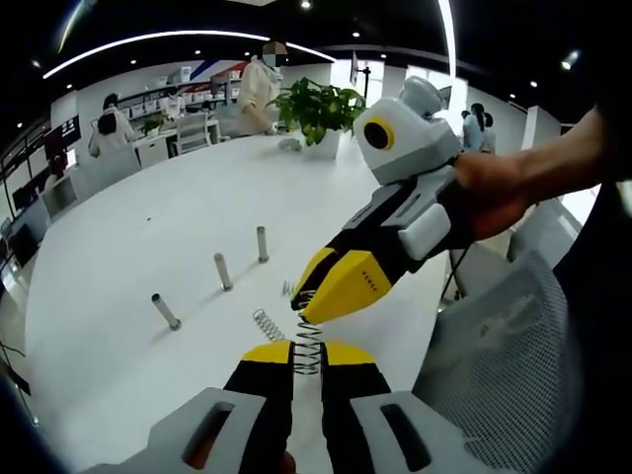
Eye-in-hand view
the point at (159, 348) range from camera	18.1 cm
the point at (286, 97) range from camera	64.5 cm
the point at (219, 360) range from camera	18.8 cm
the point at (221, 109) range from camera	200.3 cm
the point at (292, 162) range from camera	72.6 cm
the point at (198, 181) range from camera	57.1 cm
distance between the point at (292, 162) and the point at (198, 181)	34.2 cm
